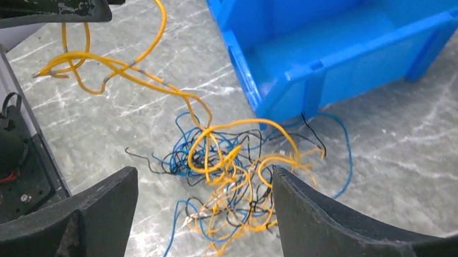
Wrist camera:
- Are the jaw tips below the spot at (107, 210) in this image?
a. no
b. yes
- a
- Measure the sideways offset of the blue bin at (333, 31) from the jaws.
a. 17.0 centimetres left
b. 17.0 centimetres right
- b
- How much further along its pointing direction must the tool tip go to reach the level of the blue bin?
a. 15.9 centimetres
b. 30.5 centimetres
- b
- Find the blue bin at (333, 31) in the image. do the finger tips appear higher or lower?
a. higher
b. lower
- b
